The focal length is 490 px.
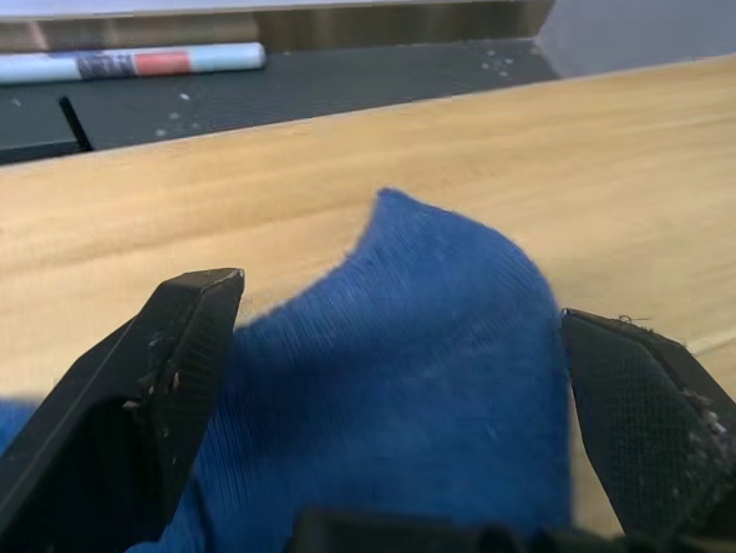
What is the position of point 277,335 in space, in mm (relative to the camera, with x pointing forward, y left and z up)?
(112, 21, -13)

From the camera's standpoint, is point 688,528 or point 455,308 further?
point 455,308

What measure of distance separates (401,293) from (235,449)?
0.05 meters

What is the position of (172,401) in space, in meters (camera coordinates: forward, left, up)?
(0.068, 0.027, -0.017)

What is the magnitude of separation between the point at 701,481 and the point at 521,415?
0.05 m

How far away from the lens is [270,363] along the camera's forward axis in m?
0.11

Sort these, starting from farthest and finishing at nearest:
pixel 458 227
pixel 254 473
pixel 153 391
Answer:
pixel 458 227 > pixel 254 473 > pixel 153 391

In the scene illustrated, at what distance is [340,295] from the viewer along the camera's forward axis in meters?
0.12

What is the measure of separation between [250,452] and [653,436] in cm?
7.2

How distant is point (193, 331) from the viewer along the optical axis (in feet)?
0.24

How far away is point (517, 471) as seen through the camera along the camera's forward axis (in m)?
0.10

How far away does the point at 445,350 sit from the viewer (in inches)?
4.50

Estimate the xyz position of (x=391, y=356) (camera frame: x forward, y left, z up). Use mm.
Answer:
(113, -5, -18)

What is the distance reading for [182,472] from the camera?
0.07m

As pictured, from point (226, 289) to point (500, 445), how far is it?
0.217 ft

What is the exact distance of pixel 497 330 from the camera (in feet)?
0.38

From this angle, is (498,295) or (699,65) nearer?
(498,295)

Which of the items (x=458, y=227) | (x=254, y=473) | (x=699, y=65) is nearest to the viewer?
(x=254, y=473)

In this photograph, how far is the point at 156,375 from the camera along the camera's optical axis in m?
0.06

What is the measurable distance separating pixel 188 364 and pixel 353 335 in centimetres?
4.7

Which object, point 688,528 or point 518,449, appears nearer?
point 688,528

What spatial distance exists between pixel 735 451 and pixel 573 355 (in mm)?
39

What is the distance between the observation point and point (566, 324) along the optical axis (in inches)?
3.93
